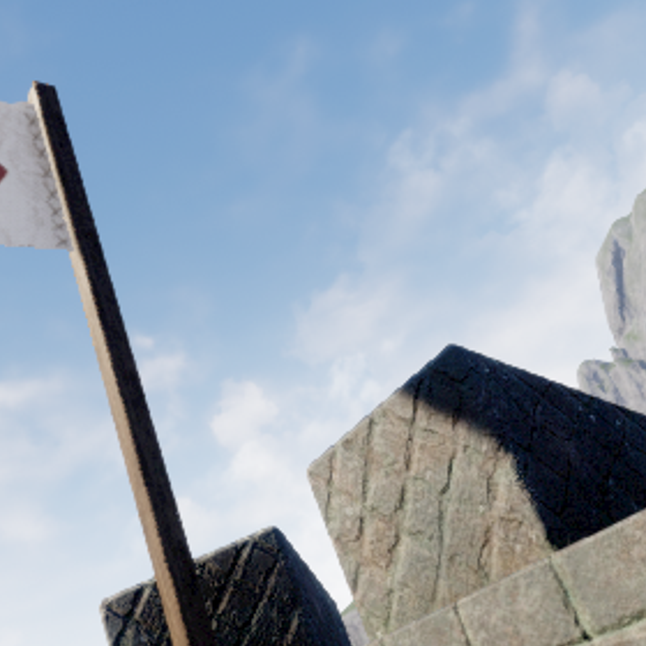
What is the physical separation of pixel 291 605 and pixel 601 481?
2451 mm

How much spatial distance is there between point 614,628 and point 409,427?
132 cm

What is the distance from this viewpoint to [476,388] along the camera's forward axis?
317 cm

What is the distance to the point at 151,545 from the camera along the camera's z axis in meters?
4.37

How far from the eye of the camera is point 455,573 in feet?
10.7

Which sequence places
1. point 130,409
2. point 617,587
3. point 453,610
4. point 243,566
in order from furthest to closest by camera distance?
point 243,566, point 130,409, point 453,610, point 617,587

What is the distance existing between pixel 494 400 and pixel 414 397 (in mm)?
413

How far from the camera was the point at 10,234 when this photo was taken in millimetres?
5041

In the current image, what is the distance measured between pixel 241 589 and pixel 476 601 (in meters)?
2.53

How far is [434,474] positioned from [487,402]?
45 cm

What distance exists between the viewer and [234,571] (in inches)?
197

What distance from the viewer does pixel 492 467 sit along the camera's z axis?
3.07m

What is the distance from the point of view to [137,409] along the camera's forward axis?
471 cm

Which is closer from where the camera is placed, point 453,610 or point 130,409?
point 453,610

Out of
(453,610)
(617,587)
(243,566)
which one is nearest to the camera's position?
(617,587)

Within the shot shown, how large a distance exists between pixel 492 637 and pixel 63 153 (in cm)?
459

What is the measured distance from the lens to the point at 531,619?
260 cm

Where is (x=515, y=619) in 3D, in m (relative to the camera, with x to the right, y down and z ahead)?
(0.70, 1.08, 2.65)

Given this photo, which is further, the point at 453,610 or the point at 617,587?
the point at 453,610

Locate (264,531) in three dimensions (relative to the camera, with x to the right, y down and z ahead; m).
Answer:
(-0.40, 1.45, 5.07)

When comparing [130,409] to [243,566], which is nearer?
[130,409]

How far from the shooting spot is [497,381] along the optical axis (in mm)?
3242

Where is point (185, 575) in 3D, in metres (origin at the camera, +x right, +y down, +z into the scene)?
(-0.79, 1.47, 4.26)
